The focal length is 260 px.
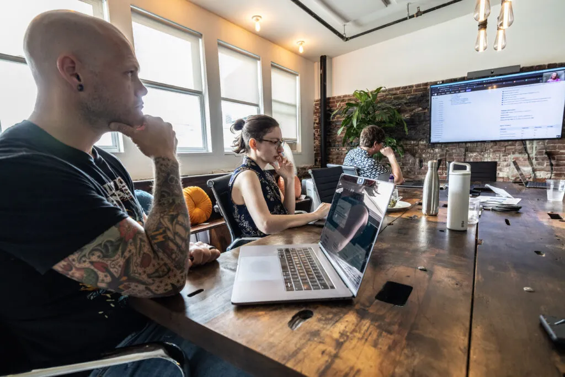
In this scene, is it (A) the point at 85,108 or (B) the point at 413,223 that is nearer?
(A) the point at 85,108

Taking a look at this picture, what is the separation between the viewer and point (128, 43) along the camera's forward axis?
2.63 feet

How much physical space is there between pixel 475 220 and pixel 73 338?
64.0 inches

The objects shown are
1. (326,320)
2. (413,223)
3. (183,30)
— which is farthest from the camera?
(183,30)

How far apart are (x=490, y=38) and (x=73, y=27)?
4959 mm

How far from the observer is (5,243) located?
22.2 inches

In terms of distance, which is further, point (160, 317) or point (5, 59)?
point (5, 59)

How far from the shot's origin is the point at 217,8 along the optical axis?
3400 mm

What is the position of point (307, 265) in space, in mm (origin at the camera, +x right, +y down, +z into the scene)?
(74, 234, 781)

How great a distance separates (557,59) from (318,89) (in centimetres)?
351

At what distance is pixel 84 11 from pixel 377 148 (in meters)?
3.44

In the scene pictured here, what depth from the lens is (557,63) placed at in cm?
332

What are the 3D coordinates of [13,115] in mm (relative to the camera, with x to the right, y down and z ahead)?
(-2372, -647, 2270)

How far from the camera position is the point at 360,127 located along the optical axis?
4480 millimetres

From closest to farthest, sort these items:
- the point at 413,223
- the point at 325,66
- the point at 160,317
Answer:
the point at 160,317
the point at 413,223
the point at 325,66

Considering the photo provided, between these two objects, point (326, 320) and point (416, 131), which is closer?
point (326, 320)

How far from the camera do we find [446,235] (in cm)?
107

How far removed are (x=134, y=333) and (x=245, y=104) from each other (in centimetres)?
385

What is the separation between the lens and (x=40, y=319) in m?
0.63

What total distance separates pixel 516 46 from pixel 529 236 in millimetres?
3913

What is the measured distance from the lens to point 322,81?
16.9 feet

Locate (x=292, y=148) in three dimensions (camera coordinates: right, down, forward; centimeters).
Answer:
(20, -81, 521)

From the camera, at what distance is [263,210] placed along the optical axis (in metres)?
1.28
